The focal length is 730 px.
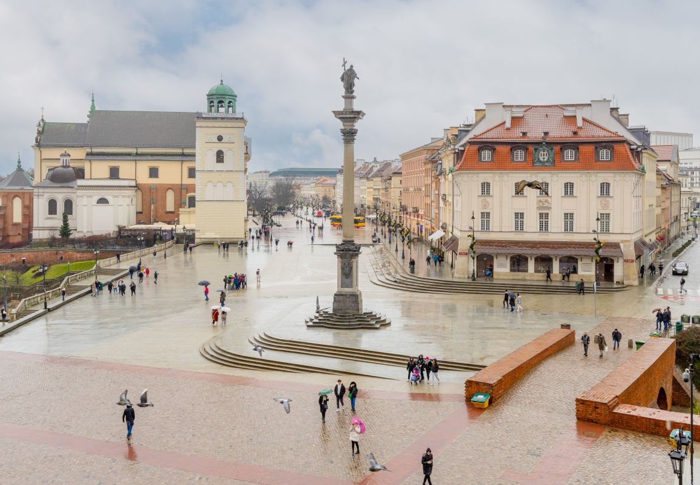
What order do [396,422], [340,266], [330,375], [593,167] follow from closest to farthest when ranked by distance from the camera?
1. [396,422]
2. [330,375]
3. [340,266]
4. [593,167]

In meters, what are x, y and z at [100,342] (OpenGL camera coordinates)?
(-11.30, -4.52, -33.02)

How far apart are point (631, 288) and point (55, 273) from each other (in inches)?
2112

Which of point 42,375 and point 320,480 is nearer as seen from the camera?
point 320,480

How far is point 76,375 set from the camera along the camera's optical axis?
86.5 ft

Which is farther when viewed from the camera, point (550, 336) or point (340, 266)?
point (340, 266)

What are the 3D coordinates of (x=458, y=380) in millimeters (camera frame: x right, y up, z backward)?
(3725, -4741, -24879)

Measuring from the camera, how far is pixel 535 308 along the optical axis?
1573 inches

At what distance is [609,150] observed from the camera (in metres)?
48.3

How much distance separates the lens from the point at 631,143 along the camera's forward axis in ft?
163

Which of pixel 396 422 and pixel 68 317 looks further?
pixel 68 317

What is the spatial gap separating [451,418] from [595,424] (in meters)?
3.78

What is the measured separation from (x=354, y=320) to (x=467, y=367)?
847cm

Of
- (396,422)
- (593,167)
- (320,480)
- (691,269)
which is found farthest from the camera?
(691,269)

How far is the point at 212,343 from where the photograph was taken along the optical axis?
31078mm

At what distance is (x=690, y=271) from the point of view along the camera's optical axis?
56.5 meters

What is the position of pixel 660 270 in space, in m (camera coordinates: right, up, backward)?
(23.43, -2.08, -54.49)

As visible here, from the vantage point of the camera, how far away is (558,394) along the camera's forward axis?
21.7m

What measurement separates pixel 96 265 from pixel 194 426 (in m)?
38.1

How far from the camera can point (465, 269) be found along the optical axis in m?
50.6

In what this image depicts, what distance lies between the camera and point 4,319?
41.7 m

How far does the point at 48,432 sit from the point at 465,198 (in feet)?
119

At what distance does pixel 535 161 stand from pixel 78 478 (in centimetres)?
3953
